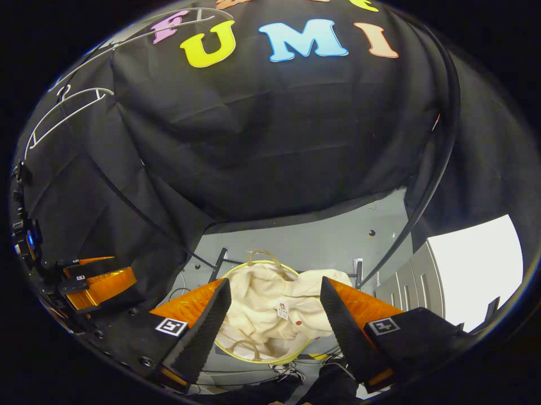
- Tell me the distance from the viewpoint to the spot at pixel x=159, y=207. [inches]
= 37.9
- What is the distance between the camera and the spot at pixel x=356, y=210 in inches?
= 46.3
- Looking at this photo, what's the depth of the spot at pixel x=301, y=215 in inches?
= 48.7
- Need the farther of the spot at pixel x=163, y=149 and the spot at pixel x=196, y=197 from the camera.
= spot at pixel x=196, y=197
